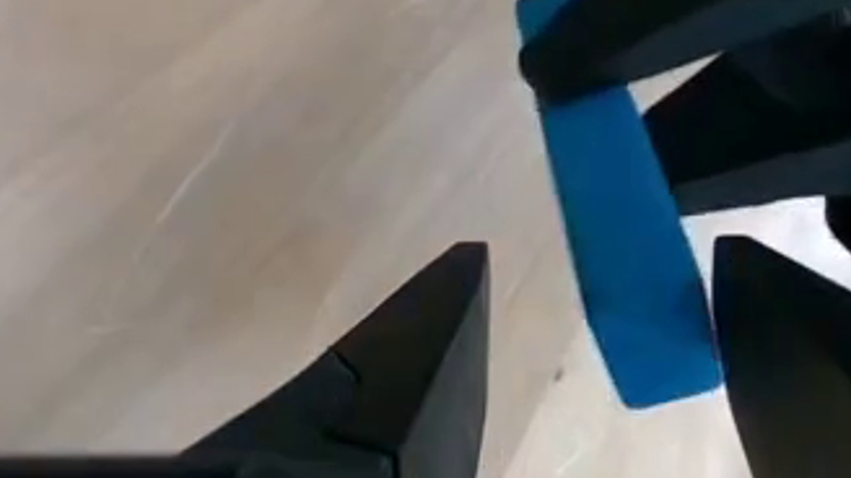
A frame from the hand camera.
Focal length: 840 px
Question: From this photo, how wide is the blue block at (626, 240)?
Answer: roughly 14 mm

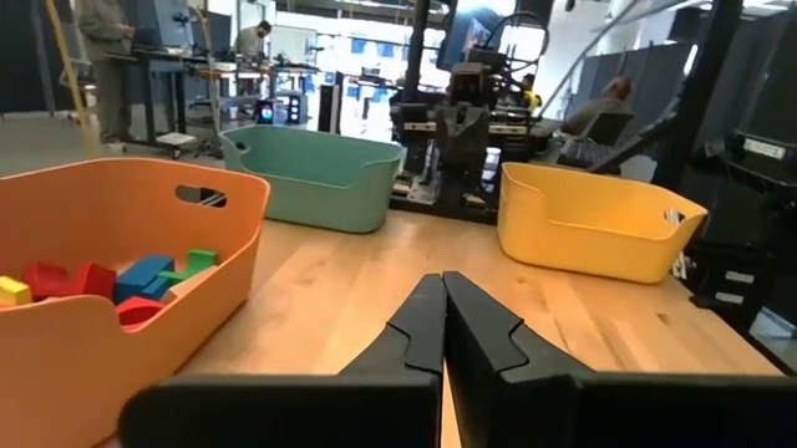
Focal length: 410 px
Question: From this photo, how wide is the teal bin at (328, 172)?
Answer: roughly 251 mm

